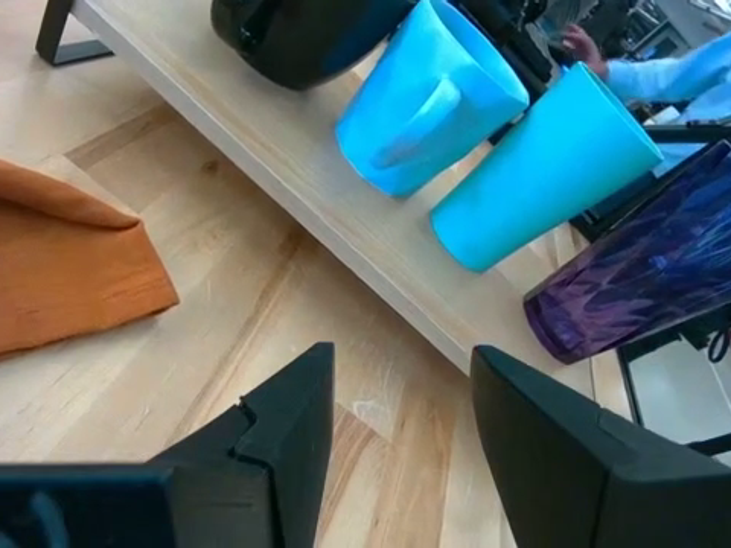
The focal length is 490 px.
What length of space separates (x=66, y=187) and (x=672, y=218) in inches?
12.75

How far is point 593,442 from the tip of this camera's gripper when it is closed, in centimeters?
5.0

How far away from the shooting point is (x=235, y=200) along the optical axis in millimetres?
275

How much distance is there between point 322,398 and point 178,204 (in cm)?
19.3

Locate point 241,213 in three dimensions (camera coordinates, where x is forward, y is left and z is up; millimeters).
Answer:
(272, 68, 33)

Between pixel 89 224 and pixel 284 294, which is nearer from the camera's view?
pixel 89 224

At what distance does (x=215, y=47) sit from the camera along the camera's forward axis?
306 mm

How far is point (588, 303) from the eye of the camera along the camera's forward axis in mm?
339

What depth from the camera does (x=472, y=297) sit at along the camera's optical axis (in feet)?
1.09

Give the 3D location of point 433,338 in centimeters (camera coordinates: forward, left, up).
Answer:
(28.8, -3.9, -3.8)

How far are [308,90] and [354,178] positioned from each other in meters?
0.08

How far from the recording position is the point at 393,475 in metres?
0.24

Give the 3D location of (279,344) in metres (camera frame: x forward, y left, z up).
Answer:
(0.238, 0.042, -0.034)

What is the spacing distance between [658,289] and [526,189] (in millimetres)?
105

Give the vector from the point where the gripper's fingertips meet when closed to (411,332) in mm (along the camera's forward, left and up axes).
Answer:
(197, -20, -16)

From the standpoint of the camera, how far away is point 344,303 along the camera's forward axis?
0.28 meters

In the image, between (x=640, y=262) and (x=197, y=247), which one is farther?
(x=640, y=262)

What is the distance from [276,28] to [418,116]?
0.10 meters

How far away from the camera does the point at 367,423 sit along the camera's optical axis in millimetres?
246

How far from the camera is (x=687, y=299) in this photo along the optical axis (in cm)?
30.1

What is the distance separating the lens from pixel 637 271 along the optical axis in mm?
313

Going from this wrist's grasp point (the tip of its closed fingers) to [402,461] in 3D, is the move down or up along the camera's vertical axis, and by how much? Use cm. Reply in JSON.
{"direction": "down", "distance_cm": 7.4}

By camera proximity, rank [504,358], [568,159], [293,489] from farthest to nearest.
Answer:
[568,159] → [504,358] → [293,489]

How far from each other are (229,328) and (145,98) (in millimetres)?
147

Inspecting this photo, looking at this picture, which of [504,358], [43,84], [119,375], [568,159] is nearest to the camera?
[504,358]

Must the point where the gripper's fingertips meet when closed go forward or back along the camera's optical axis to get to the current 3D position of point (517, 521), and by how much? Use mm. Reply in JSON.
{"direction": "back", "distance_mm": 27}
